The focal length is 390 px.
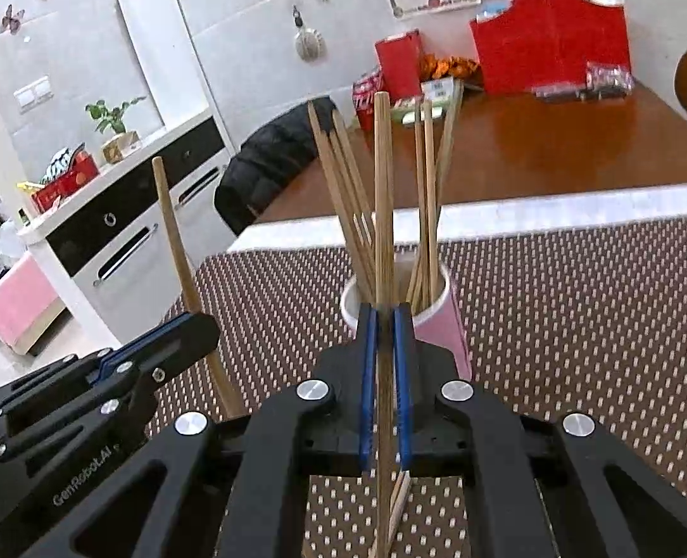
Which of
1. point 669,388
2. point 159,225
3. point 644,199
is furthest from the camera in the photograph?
point 159,225

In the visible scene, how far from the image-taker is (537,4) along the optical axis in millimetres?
655

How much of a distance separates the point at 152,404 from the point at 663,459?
0.978ft

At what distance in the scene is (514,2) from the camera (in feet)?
2.229

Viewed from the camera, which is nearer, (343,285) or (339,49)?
(343,285)

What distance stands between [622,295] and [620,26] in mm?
780

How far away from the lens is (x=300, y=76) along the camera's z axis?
1.231 meters

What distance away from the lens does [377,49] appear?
93.8cm

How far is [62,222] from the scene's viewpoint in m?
0.933

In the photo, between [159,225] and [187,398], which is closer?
[187,398]

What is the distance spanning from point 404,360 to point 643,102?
85.8 centimetres

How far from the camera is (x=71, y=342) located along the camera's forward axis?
2.080 meters

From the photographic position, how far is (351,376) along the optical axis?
8.7 cm

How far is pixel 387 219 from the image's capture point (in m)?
0.141

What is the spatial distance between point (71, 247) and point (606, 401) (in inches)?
49.50

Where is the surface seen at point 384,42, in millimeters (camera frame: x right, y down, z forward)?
(102, -639, 921)

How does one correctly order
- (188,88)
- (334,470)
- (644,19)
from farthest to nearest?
1. (188,88)
2. (644,19)
3. (334,470)

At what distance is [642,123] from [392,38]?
2.354 feet

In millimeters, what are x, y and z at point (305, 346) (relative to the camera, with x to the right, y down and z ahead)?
(-41, 72, 412)

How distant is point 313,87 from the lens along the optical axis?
1238mm

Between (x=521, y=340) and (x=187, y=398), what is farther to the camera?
(x=187, y=398)

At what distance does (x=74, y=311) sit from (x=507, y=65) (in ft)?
5.307

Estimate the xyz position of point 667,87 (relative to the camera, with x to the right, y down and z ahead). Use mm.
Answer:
(970, -538, 765)
